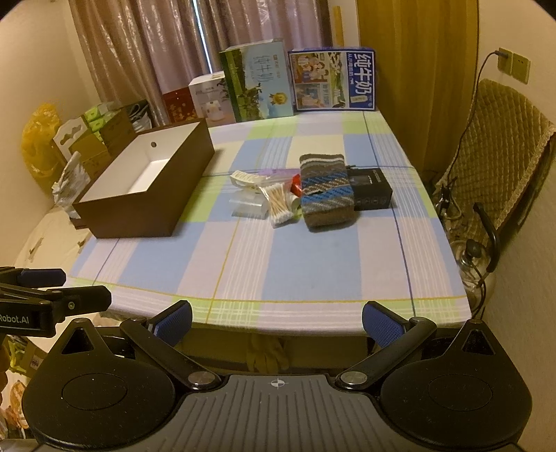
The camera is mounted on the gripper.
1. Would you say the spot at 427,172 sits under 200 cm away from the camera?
yes
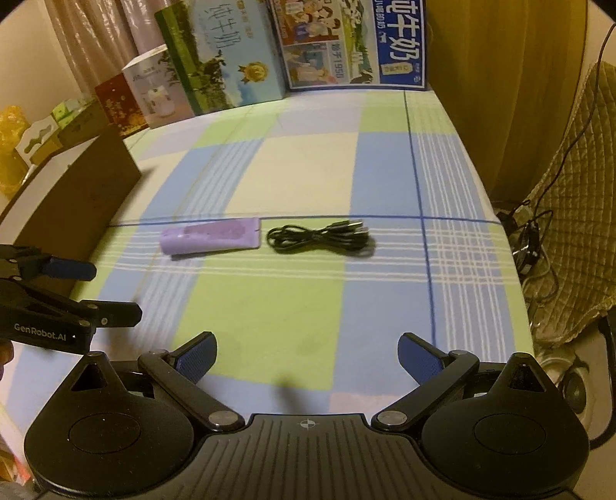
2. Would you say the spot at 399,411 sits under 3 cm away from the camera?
no
